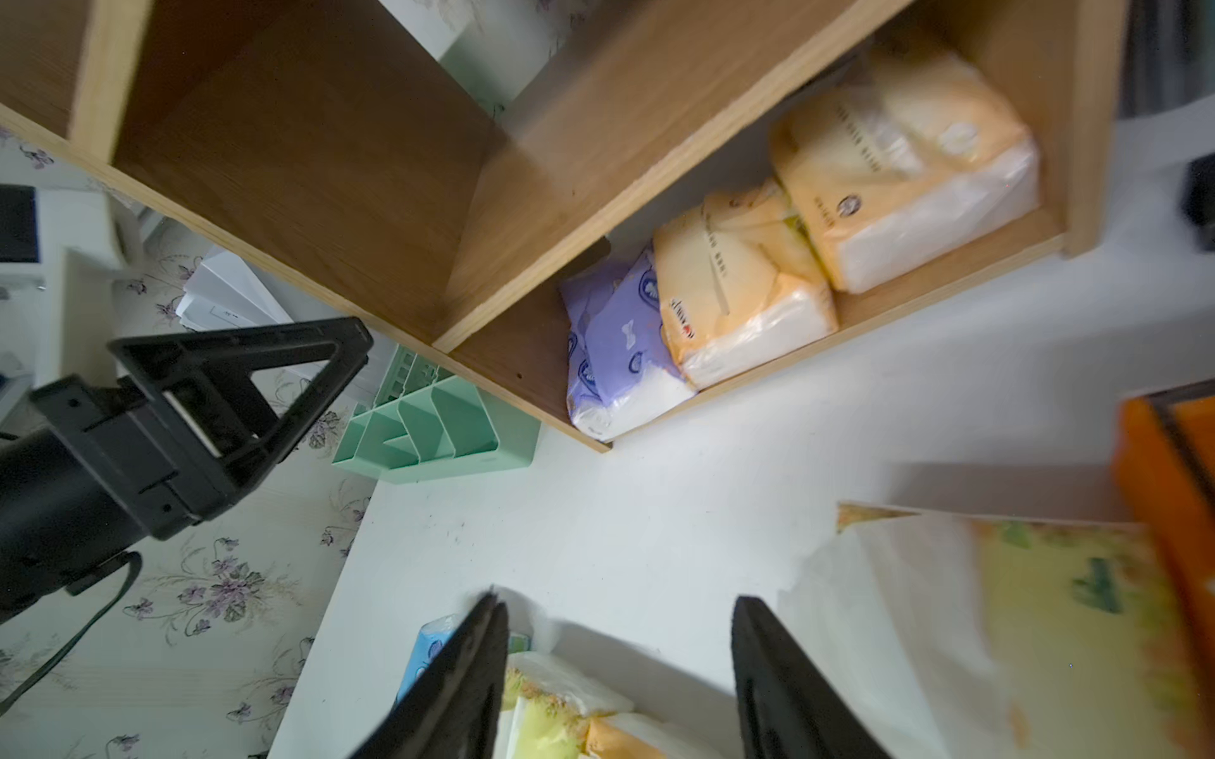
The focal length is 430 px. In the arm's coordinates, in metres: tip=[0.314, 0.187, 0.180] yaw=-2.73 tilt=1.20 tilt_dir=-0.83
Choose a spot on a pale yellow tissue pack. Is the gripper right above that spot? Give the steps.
Pale yellow tissue pack: pixel (744, 293)
Where the gripper would land: (840, 668)
Error right in the picture: about 0.016 m (as if seen from straight overhead; perspective puts the point's pixel left of the landing spot)
Error up in the picture: about 0.164 m
Picture right, in the arm's axes = (cos(yaw), sin(yaw)) = (cos(-2.73), sin(-2.73)) = (-0.916, -0.400)
Picture up, in the arm's axes = (-sin(yaw), cos(yaw)) = (0.400, -0.916)
Move = error right * picture right + error up * picture up = 0.016 * (-0.916, -0.400) + 0.164 * (0.400, -0.916) = (0.051, -0.157) m
New position = tip + move = (0.314, 0.187) + (0.051, -0.157) = (0.365, 0.030) m
Length of the move = sqrt(0.051^2 + (-0.157)^2) = 0.165 m
Lined up (within 0.02 m)? 0.165 >= 0.02, so no
